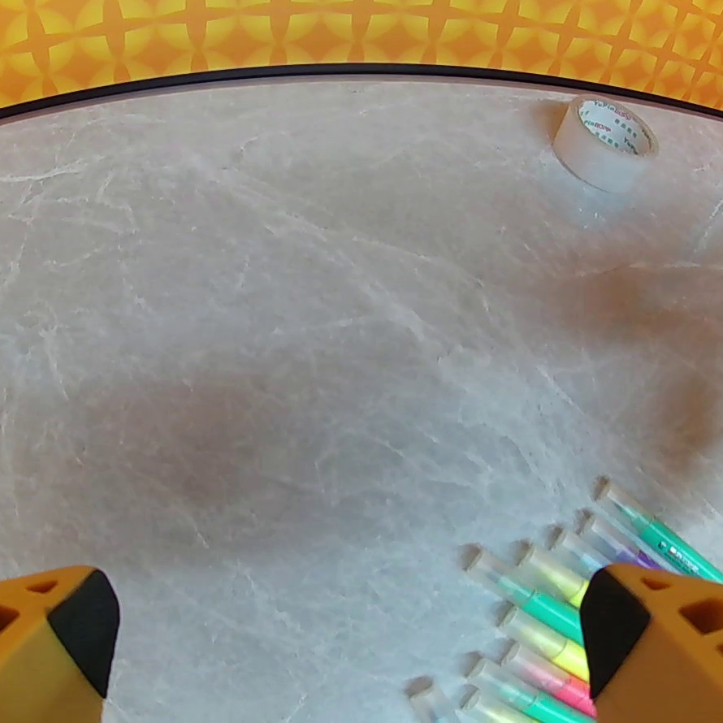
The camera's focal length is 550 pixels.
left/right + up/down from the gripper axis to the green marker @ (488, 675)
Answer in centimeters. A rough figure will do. 8 cm to the right; 17 cm down
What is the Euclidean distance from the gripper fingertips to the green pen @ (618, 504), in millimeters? about 258 mm
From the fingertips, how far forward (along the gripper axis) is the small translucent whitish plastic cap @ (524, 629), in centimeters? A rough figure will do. about 7 cm
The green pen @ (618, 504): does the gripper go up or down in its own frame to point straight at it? down
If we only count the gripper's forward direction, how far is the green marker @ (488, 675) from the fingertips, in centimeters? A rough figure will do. about 5 cm
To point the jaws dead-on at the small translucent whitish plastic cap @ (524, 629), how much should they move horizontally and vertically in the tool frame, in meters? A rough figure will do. 0.10 m to the right; 0.16 m down
